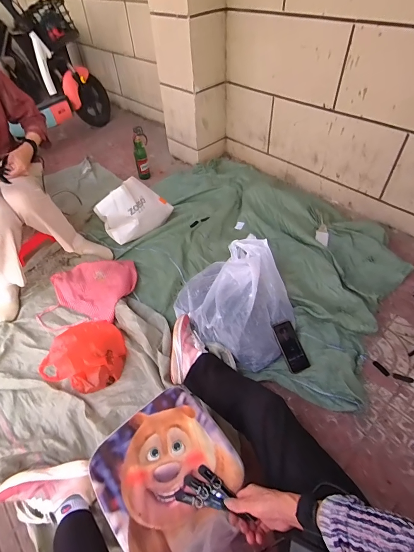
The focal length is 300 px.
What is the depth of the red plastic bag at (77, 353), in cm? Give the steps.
Opposite edges: (39, 366), (124, 366)
Physical size ≈ 27.8 cm
Apparent size = 124 - 39 = 85 px
Depth = focal length * physical size / apparent size = 300 * 27.8 / 85 = 98.1 cm
